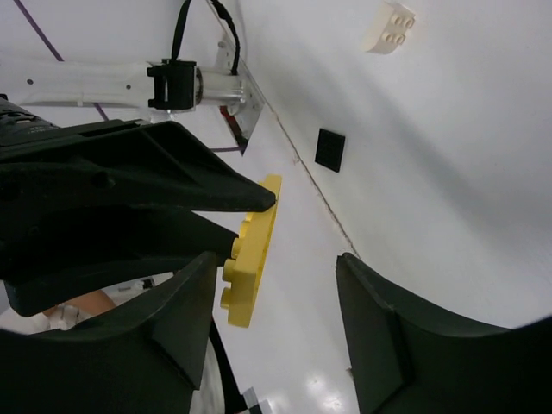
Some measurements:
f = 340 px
1. In the left-right direction, how far is the white brick @ (388, 26) from the fingers? [centimeters]
10.5 centimeters to the right
2. Need the left-right offset of the black square @ (329, 149) wrt the fingertips. [centimeters]
6.8 centimeters to the right
3. Ignoring left-right and up-down, how far ahead of the fingers along the gripper's axis is the black square @ (329, 149)? [centimeters]
27.2 centimeters
4. How far forward until the jaws are level with the white brick @ (388, 26)? [centimeters]
25.7 centimeters
